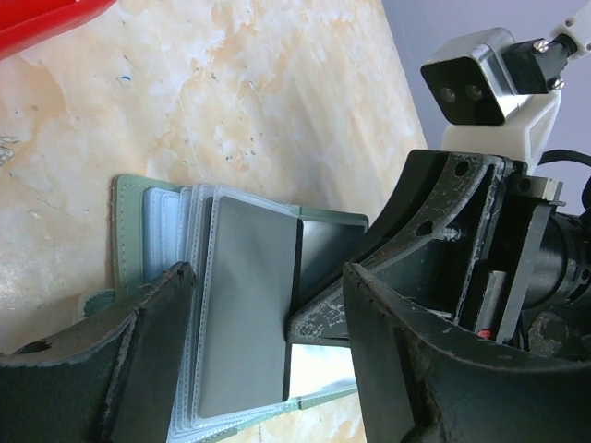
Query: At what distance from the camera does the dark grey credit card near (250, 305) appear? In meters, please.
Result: 0.17 meters
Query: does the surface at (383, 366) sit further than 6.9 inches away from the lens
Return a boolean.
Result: false
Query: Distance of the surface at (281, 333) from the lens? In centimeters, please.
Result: 18 centimeters
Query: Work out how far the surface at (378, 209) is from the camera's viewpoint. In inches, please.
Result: 14 inches
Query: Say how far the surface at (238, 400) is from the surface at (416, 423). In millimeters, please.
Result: 98 millimeters
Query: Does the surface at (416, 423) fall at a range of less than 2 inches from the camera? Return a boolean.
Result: false
